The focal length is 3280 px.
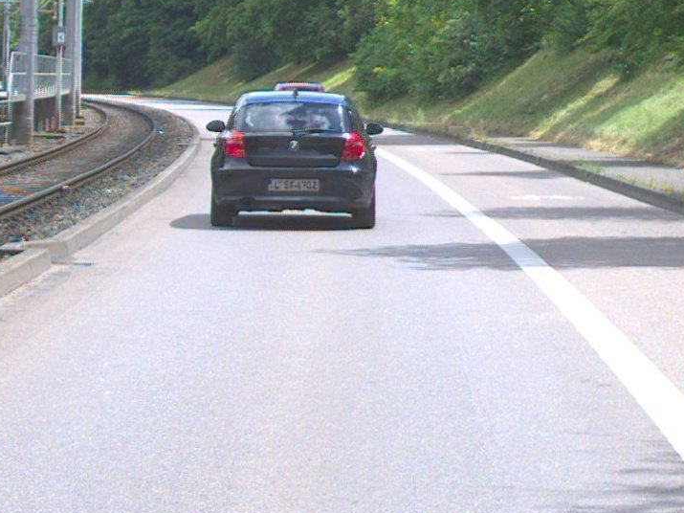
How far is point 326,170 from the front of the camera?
32.8 meters

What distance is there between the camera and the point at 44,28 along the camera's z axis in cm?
7224

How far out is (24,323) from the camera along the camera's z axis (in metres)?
20.3

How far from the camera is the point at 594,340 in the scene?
19.7 meters

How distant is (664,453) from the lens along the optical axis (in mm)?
13750
